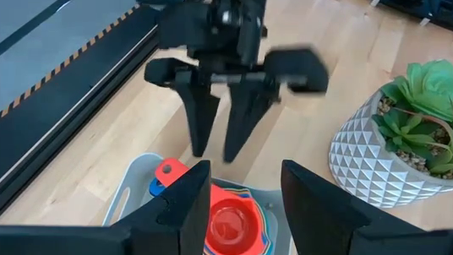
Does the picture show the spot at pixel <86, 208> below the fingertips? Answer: yes
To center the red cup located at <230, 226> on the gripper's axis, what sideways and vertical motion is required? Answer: 1 mm to the right, 153 mm down
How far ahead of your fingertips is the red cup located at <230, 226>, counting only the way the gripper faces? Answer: approx. 144 mm
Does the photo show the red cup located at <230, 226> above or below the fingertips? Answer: below
